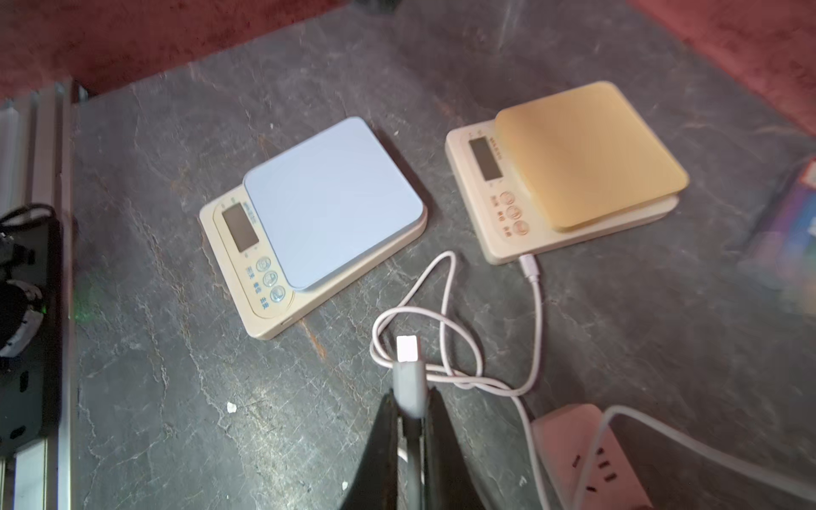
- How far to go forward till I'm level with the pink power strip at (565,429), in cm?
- about 5.4 cm
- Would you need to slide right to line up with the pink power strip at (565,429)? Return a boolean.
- true
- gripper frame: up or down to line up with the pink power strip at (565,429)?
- down
